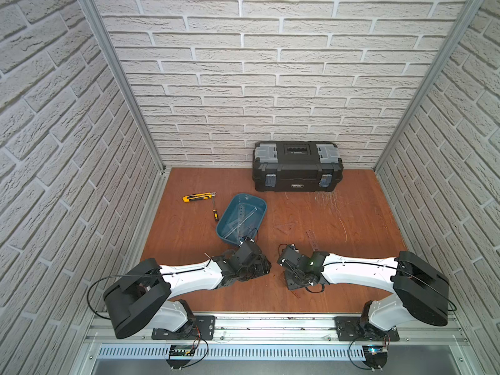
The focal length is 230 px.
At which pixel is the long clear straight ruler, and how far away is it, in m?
(253, 211), 1.051 m
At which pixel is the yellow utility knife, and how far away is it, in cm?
(192, 197), 108.9 cm
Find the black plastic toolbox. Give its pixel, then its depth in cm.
(280, 166), 100.1 cm
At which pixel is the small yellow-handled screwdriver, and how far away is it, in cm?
(215, 211), 105.0 cm
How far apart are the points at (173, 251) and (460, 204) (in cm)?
105.4
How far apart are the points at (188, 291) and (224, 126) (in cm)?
76.7
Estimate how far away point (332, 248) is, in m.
0.95
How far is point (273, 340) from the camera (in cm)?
74.3
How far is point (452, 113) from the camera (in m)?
0.79
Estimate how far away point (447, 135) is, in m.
0.81
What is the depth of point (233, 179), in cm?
119.4
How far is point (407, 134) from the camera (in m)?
1.03
